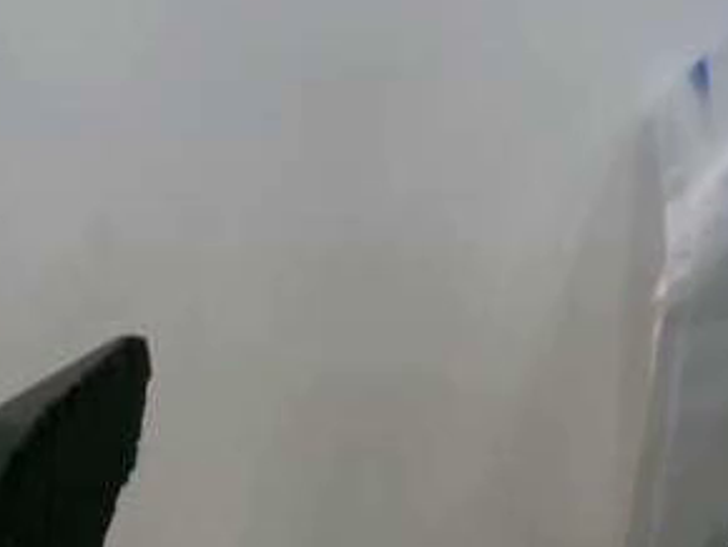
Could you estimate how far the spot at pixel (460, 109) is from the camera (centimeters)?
Estimated at 46.2 cm.
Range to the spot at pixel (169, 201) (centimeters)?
About 47.4 cm from the camera.
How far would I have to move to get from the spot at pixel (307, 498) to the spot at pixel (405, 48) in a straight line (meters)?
I'd say 0.210 m.
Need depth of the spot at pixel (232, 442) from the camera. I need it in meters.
Close to 0.497 m.
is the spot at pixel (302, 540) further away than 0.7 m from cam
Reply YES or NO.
NO.
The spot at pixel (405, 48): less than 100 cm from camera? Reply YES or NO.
YES.
